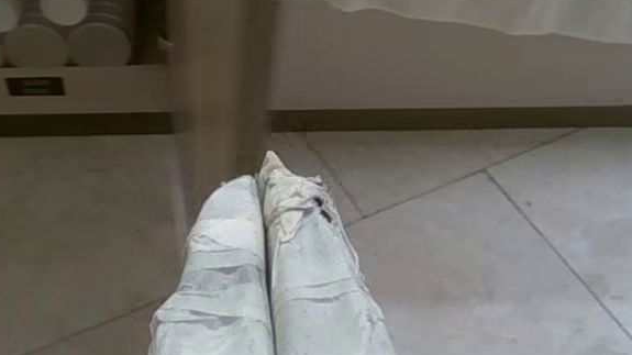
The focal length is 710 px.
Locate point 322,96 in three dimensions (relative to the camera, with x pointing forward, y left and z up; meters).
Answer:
(0.942, -0.005, 0.103)

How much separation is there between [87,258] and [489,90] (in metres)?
0.561

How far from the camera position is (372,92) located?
951 millimetres

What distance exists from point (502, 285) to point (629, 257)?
172 millimetres

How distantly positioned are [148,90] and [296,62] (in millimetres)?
189

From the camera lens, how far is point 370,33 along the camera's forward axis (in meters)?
0.863

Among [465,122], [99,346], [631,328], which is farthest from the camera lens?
[465,122]

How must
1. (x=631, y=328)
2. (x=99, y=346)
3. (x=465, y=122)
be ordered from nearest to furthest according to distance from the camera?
(x=99, y=346) → (x=631, y=328) → (x=465, y=122)

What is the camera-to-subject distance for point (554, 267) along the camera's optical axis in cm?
90.7

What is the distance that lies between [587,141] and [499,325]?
13.47 inches

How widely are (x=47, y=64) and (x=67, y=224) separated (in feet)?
0.693

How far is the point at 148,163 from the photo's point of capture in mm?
931

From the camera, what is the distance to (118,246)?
84.1 centimetres

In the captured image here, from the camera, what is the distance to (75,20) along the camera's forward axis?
32.84 inches

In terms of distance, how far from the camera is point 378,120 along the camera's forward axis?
100.3 centimetres

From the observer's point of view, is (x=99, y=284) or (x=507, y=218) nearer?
(x=99, y=284)

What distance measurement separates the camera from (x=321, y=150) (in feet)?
3.230

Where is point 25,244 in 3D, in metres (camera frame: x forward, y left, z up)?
(0.824, 0.356, -0.082)

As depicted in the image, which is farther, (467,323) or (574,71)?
(574,71)

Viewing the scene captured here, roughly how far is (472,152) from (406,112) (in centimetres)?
10.6

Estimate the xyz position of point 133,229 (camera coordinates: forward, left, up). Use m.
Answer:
(0.859, 0.228, -0.065)

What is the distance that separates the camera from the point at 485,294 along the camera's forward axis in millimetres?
869

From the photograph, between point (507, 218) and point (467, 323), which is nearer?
point (467, 323)
